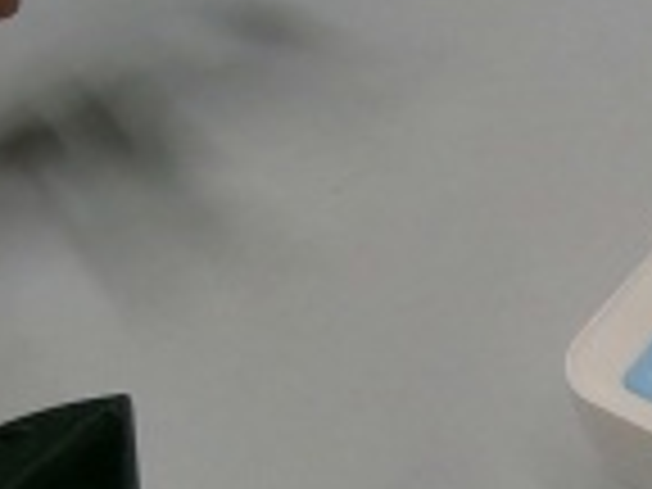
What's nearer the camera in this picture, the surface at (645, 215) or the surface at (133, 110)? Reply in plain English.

The surface at (645, 215) is nearer the lens.

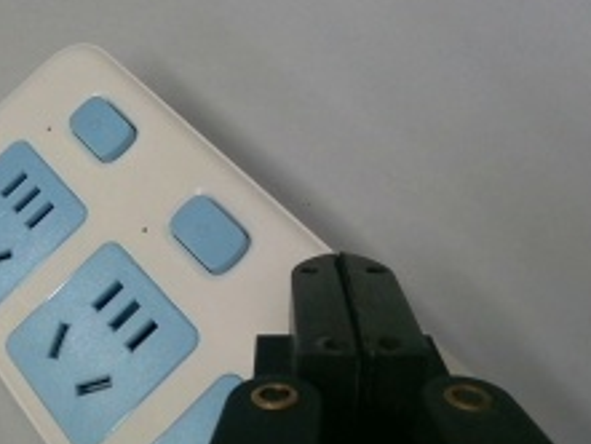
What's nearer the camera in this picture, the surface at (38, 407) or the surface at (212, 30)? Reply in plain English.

The surface at (38, 407) is nearer the lens.

